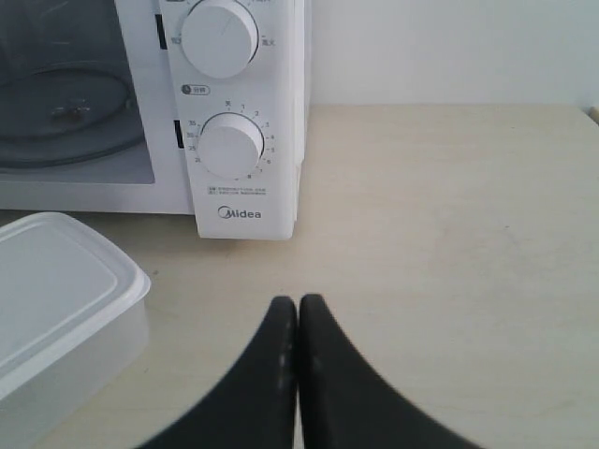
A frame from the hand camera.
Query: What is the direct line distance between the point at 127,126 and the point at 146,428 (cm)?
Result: Roughly 32.1 centimetres.
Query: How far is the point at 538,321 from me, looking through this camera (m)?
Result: Roughly 0.340 metres.
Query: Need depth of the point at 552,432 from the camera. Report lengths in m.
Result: Roughly 0.272 metres.
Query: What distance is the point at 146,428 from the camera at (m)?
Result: Roughly 0.278 metres.
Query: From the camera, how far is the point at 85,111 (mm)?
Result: Roughly 538 millimetres.
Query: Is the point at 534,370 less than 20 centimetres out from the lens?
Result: No.
